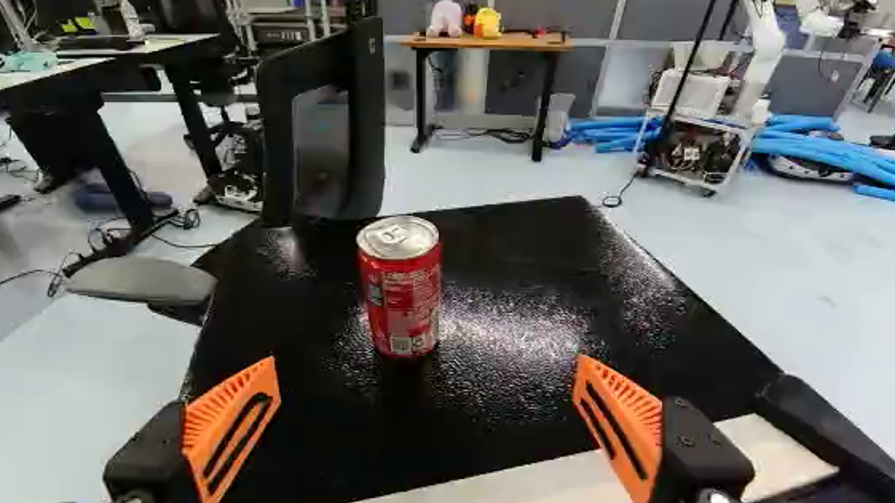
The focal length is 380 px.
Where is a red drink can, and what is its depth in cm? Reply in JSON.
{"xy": [401, 288], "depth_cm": 25.7}
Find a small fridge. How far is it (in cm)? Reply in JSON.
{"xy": [503, 245], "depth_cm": 44.2}
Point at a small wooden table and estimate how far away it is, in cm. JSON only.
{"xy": [485, 42], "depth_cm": 224.1}
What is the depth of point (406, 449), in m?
0.255
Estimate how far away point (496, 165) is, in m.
2.715
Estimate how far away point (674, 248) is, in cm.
188.2
